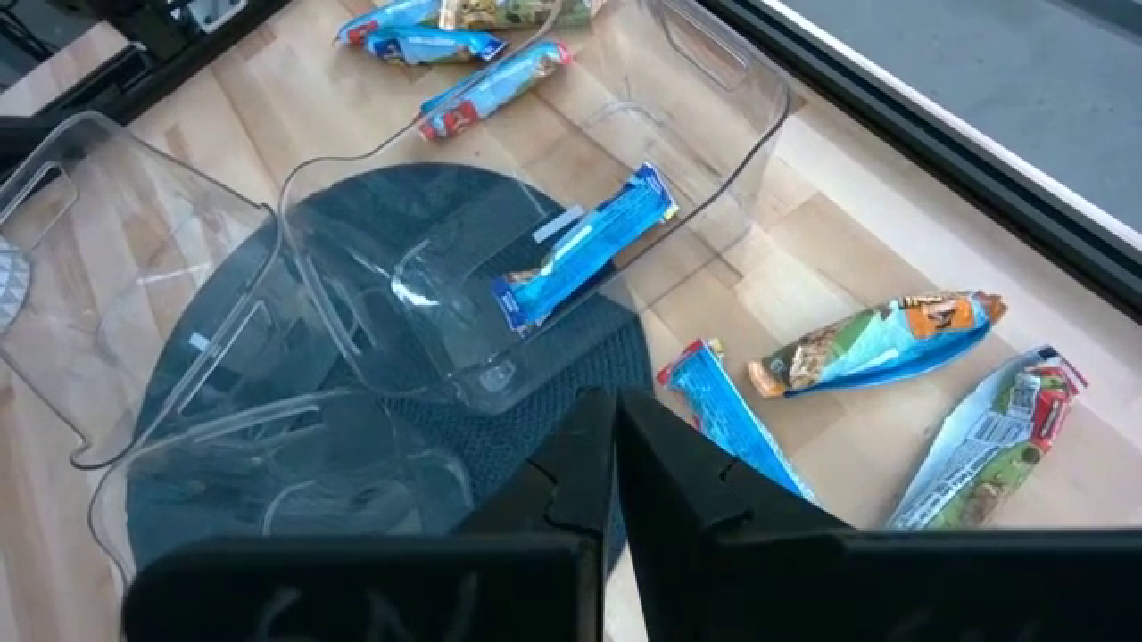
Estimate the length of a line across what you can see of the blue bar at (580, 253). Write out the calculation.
Physical size ≈ 13.0 cm
Opposite edges: (505, 313), (666, 186)
Apparent size = √((666 - 505)² + (313 - 186)²) = 205 px
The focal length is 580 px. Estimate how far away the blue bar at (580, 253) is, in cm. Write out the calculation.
Distance = focal length · physical size / apparent size = 580 · 13.0 / 205 = 36.8 cm
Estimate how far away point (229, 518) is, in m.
0.382
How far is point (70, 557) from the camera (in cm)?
40.5
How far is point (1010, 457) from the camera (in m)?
0.269
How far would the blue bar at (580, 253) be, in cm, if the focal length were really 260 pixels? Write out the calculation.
Distance = focal length · physical size / apparent size = 260 · 13.0 / 205 = 16.5 cm
